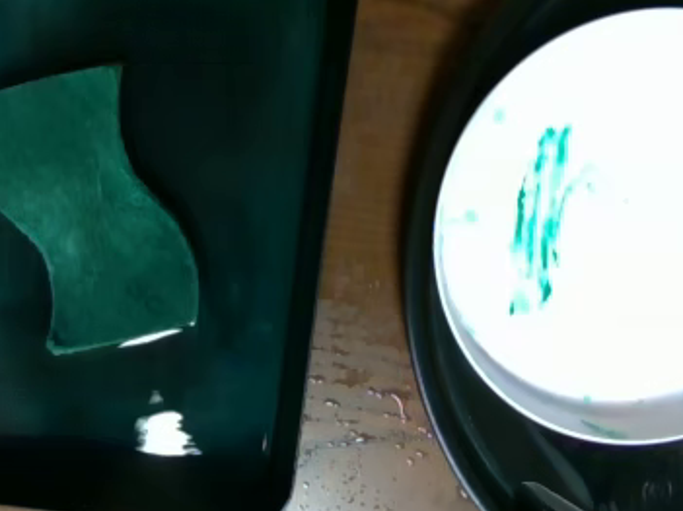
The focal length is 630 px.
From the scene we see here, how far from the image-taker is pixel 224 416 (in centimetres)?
29.8

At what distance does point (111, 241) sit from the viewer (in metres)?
0.259

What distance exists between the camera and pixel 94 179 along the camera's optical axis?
0.255 meters

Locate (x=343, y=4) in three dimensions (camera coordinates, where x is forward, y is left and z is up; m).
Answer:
(0.292, 0.000, 0.112)

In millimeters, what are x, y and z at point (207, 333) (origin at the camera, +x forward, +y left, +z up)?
(294, 64, -37)

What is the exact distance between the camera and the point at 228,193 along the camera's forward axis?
290 mm

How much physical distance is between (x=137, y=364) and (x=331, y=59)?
168 millimetres

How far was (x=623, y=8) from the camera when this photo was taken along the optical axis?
30.6 cm

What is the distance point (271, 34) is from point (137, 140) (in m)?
0.077

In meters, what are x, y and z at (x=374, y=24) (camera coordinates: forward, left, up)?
(0.295, -0.014, 0.104)

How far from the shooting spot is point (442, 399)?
0.299 meters

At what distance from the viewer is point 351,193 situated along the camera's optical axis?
0.980 ft

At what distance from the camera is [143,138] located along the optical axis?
0.282 meters

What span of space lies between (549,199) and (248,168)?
0.138m

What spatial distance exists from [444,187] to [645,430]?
0.492 ft

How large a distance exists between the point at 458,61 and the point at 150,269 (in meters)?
0.167

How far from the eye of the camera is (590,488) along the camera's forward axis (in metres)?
0.321
